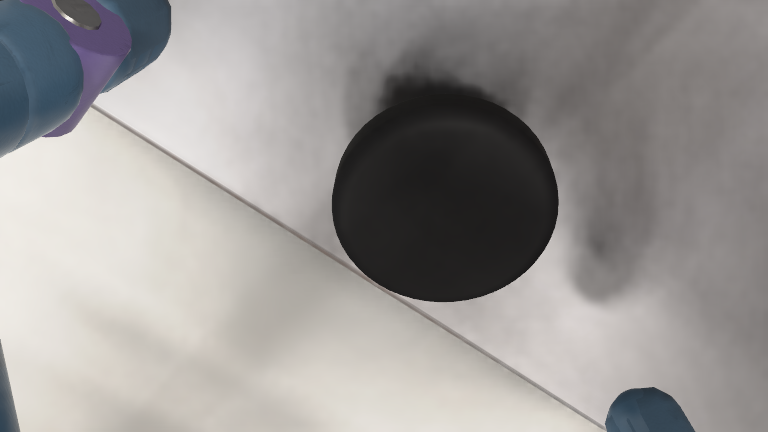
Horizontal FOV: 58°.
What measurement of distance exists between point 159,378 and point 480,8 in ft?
0.583

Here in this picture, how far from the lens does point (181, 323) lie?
0.244m

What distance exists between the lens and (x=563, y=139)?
0.191 metres

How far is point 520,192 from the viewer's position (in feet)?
0.538

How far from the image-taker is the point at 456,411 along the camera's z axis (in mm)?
261

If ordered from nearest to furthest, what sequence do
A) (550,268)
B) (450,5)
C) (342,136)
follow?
(450,5) < (342,136) < (550,268)

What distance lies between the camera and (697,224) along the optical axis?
8.02 inches

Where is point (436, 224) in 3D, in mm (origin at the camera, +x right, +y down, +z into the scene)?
(13, 2, 170)

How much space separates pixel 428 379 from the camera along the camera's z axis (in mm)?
253

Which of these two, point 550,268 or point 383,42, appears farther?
point 550,268

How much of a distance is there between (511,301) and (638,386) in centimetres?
5.9

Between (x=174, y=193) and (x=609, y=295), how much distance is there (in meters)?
0.140

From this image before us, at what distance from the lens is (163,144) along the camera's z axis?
197mm

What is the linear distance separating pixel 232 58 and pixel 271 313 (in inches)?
3.70

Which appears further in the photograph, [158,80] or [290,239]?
[290,239]

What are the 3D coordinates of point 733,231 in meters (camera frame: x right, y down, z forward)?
(0.103, 0.005, 0.204)

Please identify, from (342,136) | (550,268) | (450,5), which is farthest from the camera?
(550,268)

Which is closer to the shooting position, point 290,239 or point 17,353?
point 290,239

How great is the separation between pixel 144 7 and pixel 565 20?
0.101 meters

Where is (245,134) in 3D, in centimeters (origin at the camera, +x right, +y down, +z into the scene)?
(-3.9, -2.3, 19.5)

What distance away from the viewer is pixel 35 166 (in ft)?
0.697

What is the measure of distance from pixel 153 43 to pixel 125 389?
0.562 feet

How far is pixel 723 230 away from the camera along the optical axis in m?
0.204
